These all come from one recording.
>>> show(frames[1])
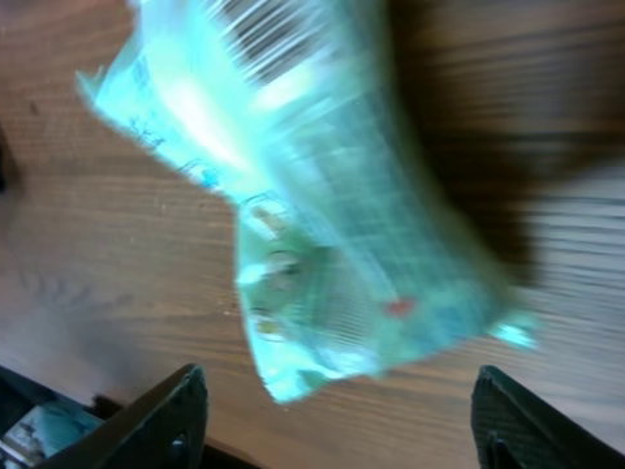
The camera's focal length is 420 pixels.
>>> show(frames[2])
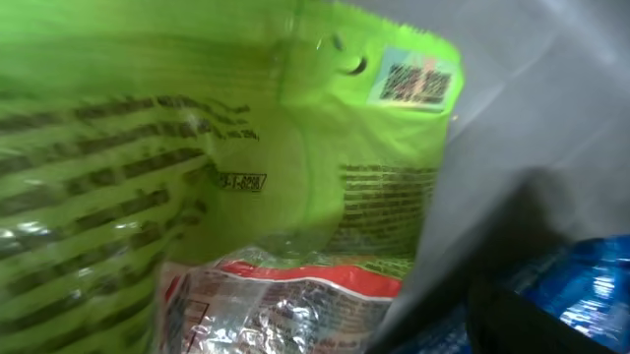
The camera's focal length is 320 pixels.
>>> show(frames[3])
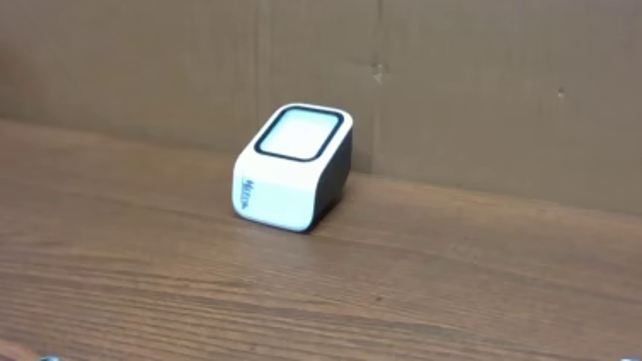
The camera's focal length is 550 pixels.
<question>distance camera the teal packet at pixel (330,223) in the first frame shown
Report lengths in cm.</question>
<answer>9.8 centimetres.</answer>
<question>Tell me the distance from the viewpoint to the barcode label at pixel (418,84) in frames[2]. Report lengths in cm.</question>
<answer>12.3 centimetres.</answer>
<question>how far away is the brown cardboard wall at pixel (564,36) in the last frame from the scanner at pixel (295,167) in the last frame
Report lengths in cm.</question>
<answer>29.9 centimetres.</answer>
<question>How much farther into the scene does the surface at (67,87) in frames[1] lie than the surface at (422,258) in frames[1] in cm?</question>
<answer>6.8 centimetres.</answer>
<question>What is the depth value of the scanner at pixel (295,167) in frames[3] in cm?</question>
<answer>52.1 centimetres.</answer>
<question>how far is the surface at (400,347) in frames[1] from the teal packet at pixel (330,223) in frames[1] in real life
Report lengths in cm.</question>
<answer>3.7 centimetres.</answer>
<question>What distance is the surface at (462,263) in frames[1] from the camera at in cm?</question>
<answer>10.5 centimetres.</answer>
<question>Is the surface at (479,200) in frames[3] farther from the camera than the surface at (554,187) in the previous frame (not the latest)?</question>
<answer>Yes.</answer>
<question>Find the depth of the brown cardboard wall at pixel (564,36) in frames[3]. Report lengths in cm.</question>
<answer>54.4 centimetres.</answer>
